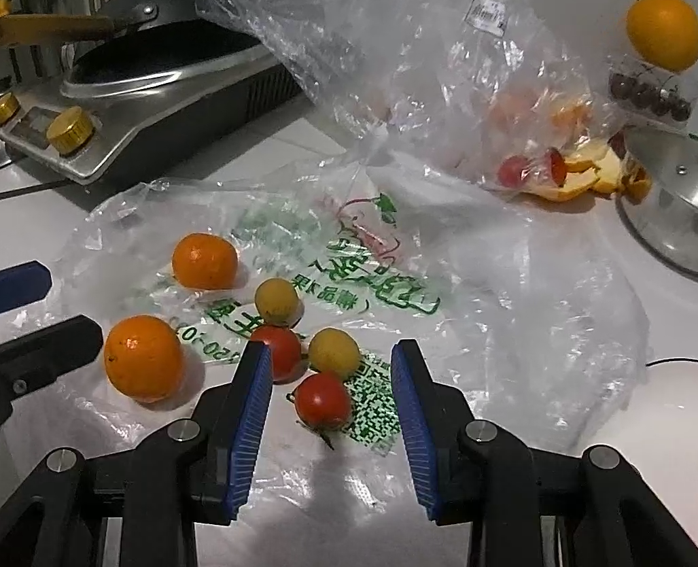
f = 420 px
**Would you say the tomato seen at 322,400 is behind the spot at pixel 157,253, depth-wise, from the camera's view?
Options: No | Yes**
No

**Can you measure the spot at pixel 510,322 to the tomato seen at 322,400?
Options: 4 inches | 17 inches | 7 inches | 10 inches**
4 inches

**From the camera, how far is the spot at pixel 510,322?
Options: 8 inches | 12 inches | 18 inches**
8 inches

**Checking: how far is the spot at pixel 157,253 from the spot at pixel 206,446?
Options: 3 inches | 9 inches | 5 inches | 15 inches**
9 inches

